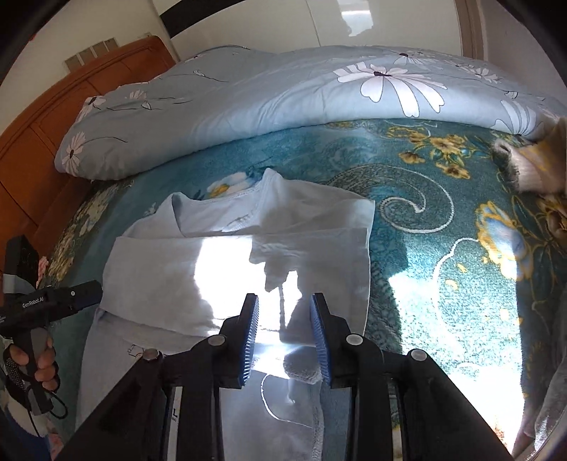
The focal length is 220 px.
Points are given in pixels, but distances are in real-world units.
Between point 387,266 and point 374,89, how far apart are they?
267 millimetres

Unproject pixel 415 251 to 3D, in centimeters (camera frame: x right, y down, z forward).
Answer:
(10.5, 0.6, 15.0)

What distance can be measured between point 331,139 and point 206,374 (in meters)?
0.300

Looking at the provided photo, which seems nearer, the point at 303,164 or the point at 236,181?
the point at 303,164

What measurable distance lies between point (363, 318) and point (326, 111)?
0.291m

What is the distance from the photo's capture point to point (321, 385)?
0.118m

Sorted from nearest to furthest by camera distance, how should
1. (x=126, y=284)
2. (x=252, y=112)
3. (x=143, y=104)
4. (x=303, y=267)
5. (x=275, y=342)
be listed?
(x=275, y=342), (x=303, y=267), (x=126, y=284), (x=252, y=112), (x=143, y=104)

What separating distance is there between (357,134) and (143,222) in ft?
1.142

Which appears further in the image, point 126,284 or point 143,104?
point 143,104

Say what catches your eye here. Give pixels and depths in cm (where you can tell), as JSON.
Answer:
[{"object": "beige knitted garment", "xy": [539, 167]}, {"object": "pale blue T-shirt", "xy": [170, 273], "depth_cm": 21.0}, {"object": "rolled floral duvet", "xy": [284, 92], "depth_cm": 29.9}, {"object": "wooden headboard", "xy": [71, 99]}]

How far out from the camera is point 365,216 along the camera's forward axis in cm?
16.6

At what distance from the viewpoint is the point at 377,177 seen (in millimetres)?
207

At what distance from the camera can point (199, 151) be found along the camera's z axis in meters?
0.396

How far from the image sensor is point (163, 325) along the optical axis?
0.176m

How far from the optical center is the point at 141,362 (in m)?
0.061

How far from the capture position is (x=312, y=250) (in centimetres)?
15.9

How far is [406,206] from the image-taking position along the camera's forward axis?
17.7 centimetres

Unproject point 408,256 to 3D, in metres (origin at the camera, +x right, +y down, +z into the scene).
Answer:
(0.098, 0.010, 0.150)
